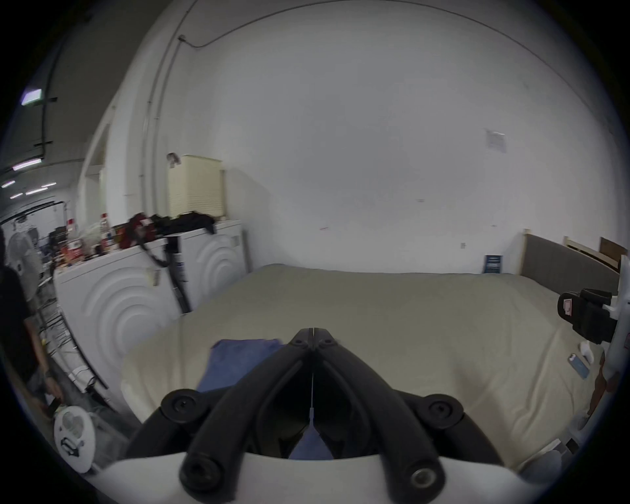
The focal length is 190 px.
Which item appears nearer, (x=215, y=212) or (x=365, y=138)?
(x=365, y=138)

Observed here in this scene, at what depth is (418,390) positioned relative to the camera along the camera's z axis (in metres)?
0.326

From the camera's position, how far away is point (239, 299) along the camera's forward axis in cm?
81.6

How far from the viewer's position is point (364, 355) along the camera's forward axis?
47.9cm

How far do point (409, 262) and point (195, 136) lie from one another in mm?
2099

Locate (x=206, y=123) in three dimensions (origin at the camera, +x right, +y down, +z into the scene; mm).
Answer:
(-993, -1179, 1227)

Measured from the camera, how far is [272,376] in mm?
64

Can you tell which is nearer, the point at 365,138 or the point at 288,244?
the point at 365,138

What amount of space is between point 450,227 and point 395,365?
3.305ft

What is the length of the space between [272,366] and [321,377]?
1.12 inches

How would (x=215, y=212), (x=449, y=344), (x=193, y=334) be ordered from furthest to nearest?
(x=215, y=212), (x=193, y=334), (x=449, y=344)

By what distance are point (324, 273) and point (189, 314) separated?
30.51 inches

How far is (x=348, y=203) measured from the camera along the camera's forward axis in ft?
3.778

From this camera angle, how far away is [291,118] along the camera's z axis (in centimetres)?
108.5

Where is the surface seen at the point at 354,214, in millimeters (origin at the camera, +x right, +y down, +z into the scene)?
(249, -249, 1159)

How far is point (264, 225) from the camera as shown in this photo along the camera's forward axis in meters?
1.342

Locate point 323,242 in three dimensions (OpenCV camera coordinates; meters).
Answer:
(0.050, -0.070, 1.260)

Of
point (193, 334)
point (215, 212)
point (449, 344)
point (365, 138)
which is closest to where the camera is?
point (449, 344)

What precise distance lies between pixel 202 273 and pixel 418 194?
1.360 m

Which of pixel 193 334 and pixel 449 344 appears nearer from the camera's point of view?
pixel 449 344

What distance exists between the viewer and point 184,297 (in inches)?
31.60

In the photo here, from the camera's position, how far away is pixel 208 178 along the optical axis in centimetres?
111.6

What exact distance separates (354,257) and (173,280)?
1.088 meters
